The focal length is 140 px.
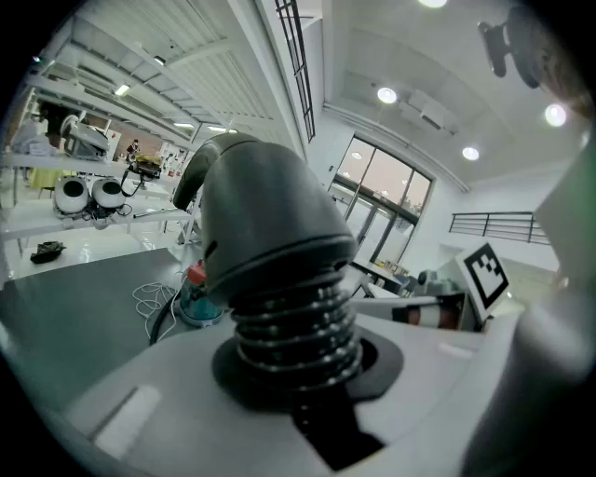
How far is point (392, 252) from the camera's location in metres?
4.66

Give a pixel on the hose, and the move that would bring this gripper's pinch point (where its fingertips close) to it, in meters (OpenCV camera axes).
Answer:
(296, 333), offset (-0.010, -0.010, -0.053)

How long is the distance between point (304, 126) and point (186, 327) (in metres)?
3.81

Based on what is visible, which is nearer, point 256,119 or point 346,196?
point 256,119

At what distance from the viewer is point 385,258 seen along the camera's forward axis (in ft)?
15.44

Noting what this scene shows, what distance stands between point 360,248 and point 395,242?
1345mm

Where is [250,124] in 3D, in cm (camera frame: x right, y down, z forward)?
(-122.5, -270.1, 267.3)

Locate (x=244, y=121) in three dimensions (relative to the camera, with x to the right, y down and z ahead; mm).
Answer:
(-1377, -2809, 2658)

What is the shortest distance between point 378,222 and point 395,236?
84.2cm

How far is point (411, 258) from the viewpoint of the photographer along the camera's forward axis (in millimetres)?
4312

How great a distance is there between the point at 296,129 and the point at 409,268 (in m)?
5.60

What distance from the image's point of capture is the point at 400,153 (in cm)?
390.2

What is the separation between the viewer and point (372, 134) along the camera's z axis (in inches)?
157.03

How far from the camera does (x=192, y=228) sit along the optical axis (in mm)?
1714

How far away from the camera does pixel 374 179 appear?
450.3 cm

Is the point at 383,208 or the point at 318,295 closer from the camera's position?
the point at 318,295

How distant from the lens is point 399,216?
4517mm

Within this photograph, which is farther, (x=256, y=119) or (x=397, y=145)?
(x=397, y=145)
